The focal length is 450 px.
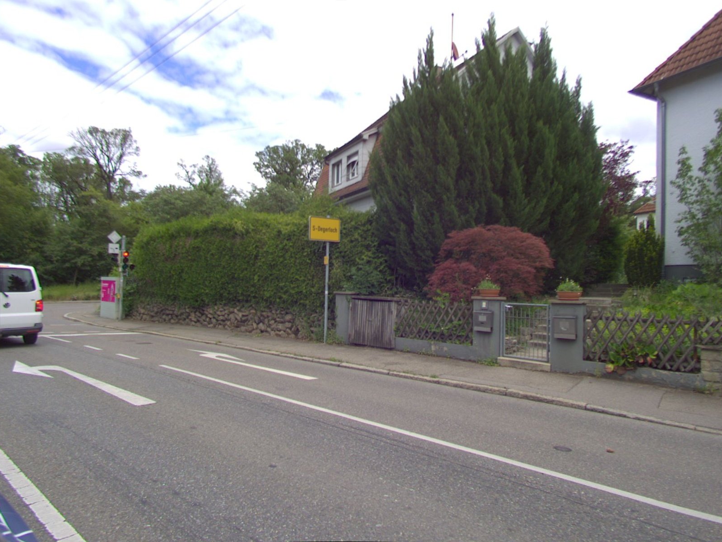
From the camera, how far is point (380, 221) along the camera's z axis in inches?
466

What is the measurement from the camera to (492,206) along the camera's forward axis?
11693 millimetres

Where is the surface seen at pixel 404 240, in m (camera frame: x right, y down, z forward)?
(1.09, -0.72, 11.23)

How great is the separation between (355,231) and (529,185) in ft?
16.4

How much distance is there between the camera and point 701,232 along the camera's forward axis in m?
12.2

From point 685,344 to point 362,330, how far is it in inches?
253

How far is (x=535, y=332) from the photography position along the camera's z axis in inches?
417

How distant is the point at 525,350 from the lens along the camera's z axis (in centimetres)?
966

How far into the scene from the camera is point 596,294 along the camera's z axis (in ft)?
49.5

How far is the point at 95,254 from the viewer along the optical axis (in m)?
41.3

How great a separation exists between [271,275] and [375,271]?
11.1 feet

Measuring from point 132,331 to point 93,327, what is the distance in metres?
3.44

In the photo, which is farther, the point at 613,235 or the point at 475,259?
the point at 613,235

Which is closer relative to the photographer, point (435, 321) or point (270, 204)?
point (435, 321)

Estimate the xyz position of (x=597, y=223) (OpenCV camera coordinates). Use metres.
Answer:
(6.81, -1.32, 13.26)

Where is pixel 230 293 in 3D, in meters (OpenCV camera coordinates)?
(-4.37, 0.73, 14.88)

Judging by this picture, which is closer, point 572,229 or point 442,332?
point 442,332

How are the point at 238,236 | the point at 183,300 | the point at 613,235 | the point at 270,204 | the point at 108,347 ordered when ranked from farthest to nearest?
the point at 270,204
the point at 183,300
the point at 613,235
the point at 238,236
the point at 108,347

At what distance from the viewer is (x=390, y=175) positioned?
11195 mm

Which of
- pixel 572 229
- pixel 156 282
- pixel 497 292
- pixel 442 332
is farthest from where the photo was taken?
pixel 156 282

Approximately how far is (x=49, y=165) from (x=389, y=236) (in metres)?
71.6

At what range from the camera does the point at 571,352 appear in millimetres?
8092

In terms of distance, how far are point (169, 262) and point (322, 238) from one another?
8.05 metres
